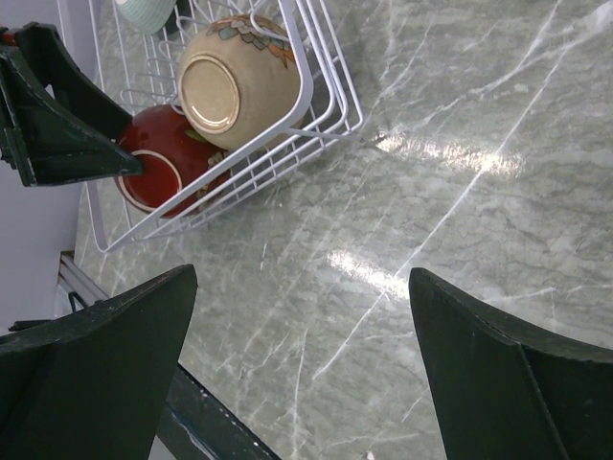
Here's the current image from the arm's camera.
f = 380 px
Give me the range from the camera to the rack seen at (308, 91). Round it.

Around 22 cm.

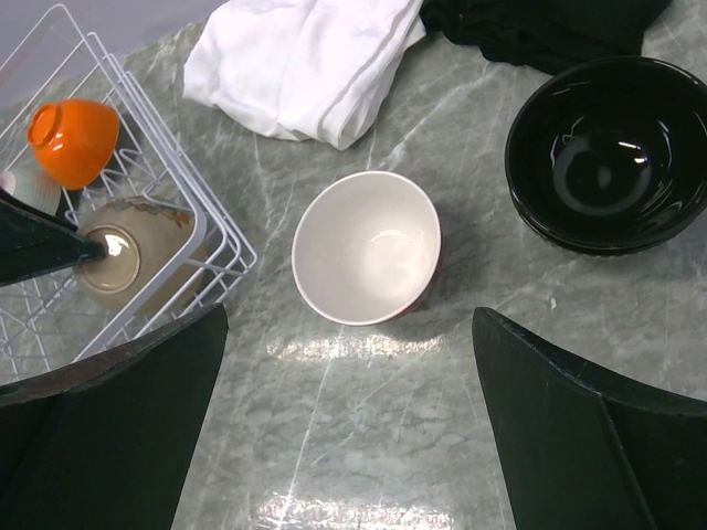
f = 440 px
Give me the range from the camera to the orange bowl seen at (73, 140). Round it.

Around 49 cm.

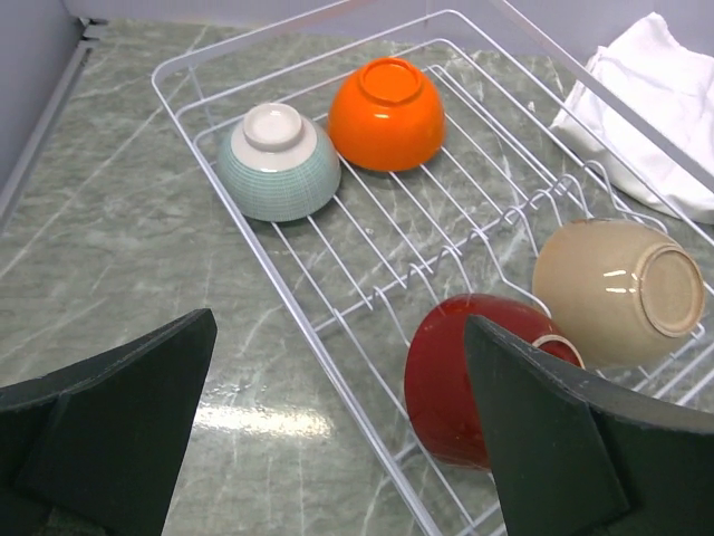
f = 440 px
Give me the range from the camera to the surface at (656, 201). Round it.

Around 43 cm.

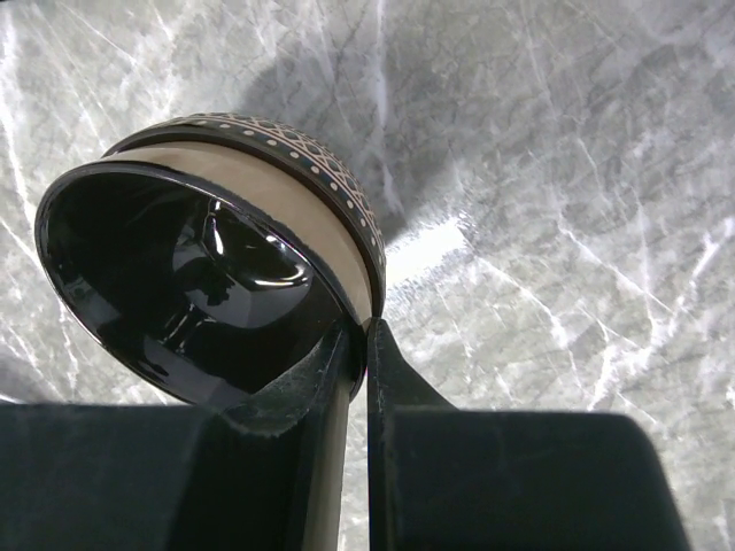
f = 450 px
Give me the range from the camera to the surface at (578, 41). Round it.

Around 15 cm.

